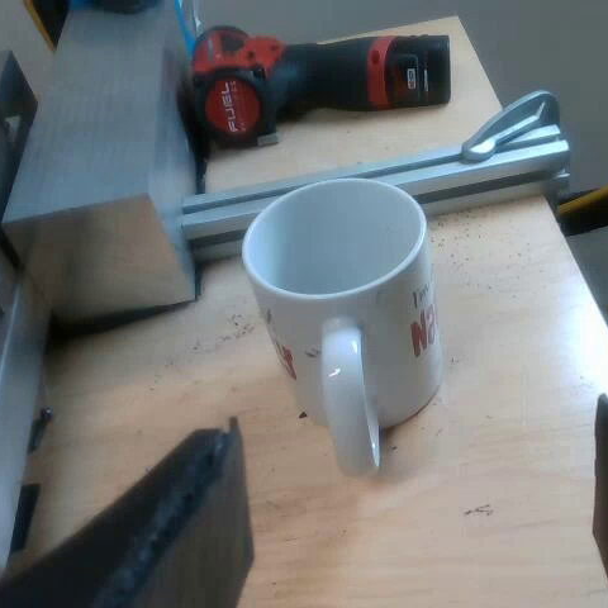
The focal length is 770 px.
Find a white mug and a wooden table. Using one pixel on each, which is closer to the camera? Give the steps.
White mug: at (347, 304), depth: about 31.1 cm
Wooden table: at (525, 418), depth: about 37.2 cm
Compare the depths: 31.1 < 37.2
Closer: white mug
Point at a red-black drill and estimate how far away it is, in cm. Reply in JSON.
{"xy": [309, 76], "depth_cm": 56.5}
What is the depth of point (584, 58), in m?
1.265
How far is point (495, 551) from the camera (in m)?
0.326
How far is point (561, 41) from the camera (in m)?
1.237
